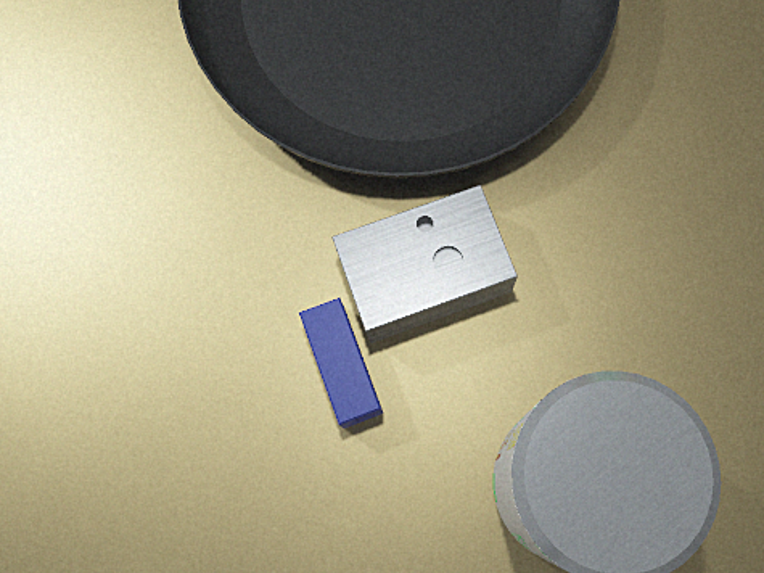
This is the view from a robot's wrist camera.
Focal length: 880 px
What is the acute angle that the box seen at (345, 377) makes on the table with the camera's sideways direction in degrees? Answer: 70
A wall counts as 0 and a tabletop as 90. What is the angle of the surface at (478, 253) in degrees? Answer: 90
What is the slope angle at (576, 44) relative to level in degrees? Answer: 30
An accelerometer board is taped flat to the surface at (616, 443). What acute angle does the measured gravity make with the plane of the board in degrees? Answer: 90
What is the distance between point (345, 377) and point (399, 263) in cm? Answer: 6
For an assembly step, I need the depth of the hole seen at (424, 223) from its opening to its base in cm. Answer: 1
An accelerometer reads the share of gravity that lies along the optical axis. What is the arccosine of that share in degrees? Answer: 14
